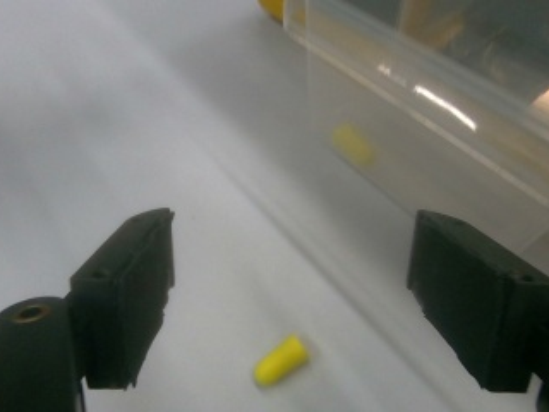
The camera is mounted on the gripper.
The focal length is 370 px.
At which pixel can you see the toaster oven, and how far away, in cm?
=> I don't see a toaster oven.
